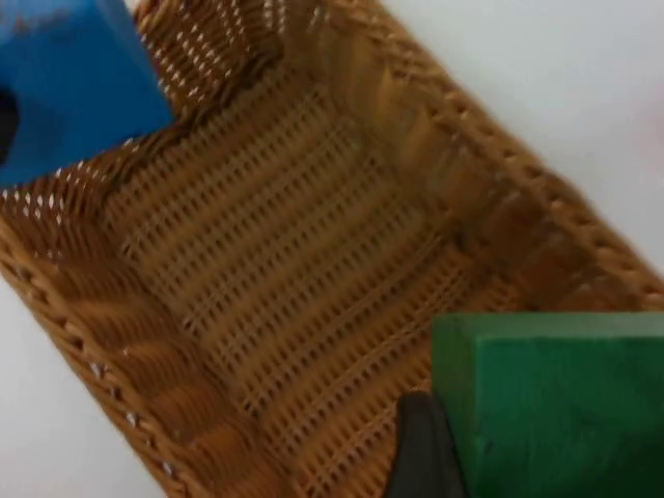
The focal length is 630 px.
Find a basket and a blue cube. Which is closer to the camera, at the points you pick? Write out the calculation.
Basket: at (270, 249), depth ≈ 31.1 cm
Blue cube: at (72, 84), depth ≈ 14.8 cm
Compare the depths: 14.8 < 31.1
Closer to the camera: blue cube
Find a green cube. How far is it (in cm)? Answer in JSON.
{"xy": [554, 400], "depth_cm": 8.6}
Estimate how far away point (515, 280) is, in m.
0.291
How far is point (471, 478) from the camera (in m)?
0.088
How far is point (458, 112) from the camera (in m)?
0.262
